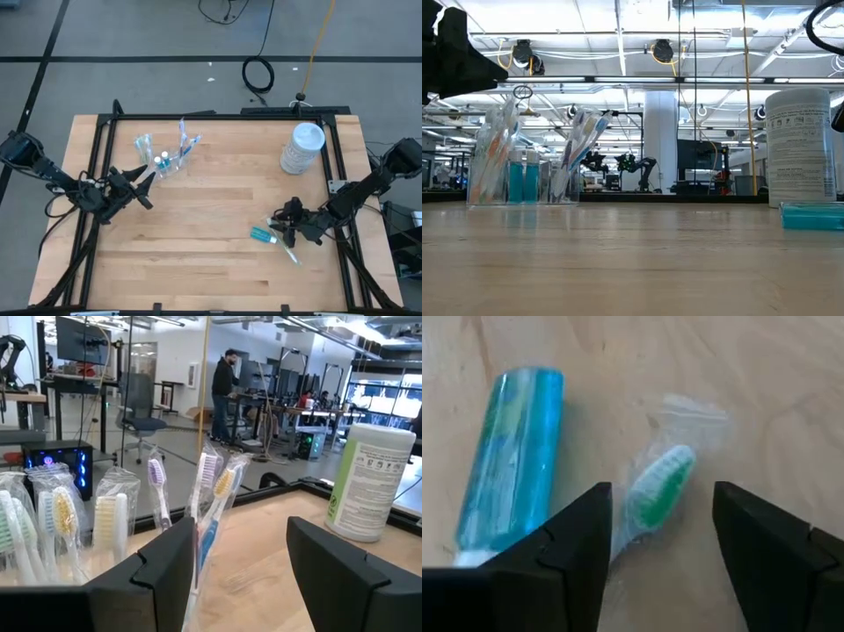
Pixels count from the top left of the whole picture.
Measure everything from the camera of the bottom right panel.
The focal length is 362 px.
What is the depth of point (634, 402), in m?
0.136
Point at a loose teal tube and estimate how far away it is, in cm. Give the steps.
Position in the image: (512, 459)
Opposite edges: (474, 459), (553, 478)
Apparent span = √((553 − 474)² + (478 − 459)²) = 81 px
Real span ≈ 2.8 cm
Distance from the camera = focal length × real span / apparent span = 362 × 2.8 / 81 = 12.5 cm
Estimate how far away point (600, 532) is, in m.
0.082
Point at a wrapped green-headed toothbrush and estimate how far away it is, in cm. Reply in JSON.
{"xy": [659, 488], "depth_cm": 10.9}
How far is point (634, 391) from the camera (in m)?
0.138
